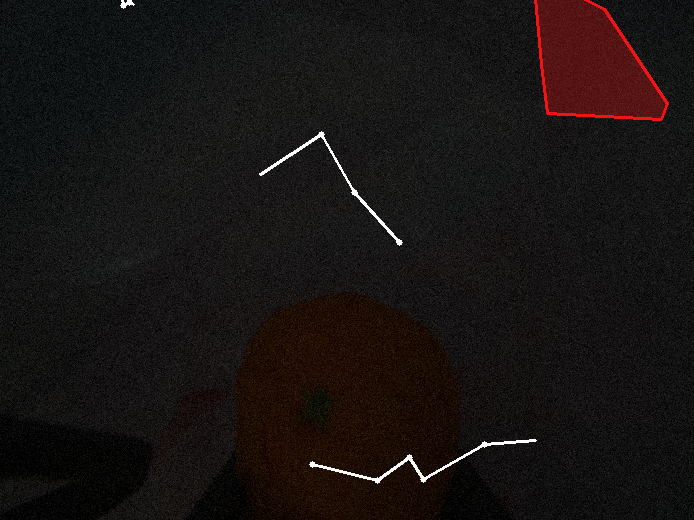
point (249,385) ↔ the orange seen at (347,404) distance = 2.4 cm
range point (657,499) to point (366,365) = 20.9 cm
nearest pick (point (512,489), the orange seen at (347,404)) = the orange seen at (347,404)
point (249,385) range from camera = 6.7 cm
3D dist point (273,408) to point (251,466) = 1.3 cm
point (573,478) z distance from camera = 16.1 cm
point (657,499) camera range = 15.2 cm
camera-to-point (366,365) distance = 6.1 cm
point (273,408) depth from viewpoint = 6.1 cm
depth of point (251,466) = 6.2 cm
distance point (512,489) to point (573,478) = 3.4 cm
